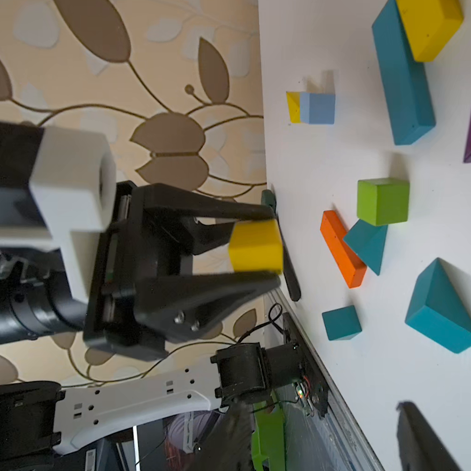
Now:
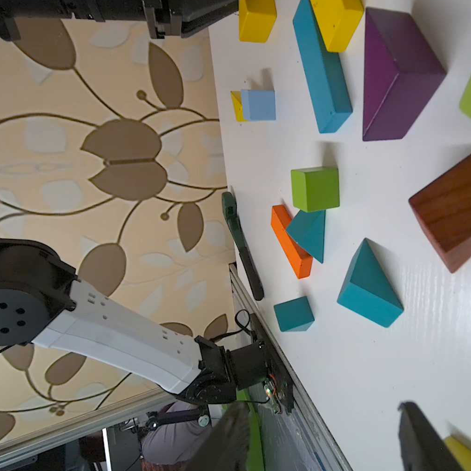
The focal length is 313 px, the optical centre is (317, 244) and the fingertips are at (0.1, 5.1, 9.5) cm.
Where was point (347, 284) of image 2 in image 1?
[422, 307]
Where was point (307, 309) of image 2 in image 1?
[354, 318]
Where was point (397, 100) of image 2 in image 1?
out of view
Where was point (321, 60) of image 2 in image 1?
[406, 70]
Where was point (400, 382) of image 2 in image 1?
[468, 412]
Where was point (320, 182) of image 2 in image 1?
[391, 196]
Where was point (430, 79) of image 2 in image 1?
out of view
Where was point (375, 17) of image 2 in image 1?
out of view
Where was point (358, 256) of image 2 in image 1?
[431, 276]
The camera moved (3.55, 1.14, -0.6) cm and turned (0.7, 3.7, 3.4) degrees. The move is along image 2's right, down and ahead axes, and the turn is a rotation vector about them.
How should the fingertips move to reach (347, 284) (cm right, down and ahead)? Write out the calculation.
Match in image 1: (422, 307)
Lens distortion: small
Corrected for the turn = (422, 307) rotated by (-0.7, -3.7, -3.4) degrees = (404, 304)
Shift in x = 404 - 347 = 57 px
Pixels from centre = 404 - 317 = 87 px
Depth = (focal length * move right - pixels from centre * move ahead) / shift = (313 * 3.55 - 87 * (-0.6)) / 57 = (1111.15 - (-52.2)) / 57 = 1163.35 / 57 = 20.4 cm
Right of the camera ~ 2.0 cm
Down from the camera ~ 2.4 cm
From the fingertips = (right, down, depth) - fingertips = (2.0, 2.4, 20.4) - (0.1, 5.1, 9.5) = (1.9, -2.7, 10.9) cm
Between the fingers? no
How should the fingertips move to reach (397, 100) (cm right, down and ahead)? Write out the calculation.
Match in image 1: out of view, so can't triangulate
Depth ~ 14.8 cm
Right of the camera ~ 3.7 cm
Down from the camera ~ -6.3 cm
From the fingertips = (right, down, depth) - fingertips = (3.7, -6.3, 14.8) - (0.1, 5.1, 9.5) = (3.6, -11.4, 5.3) cm
Between the fingers? no
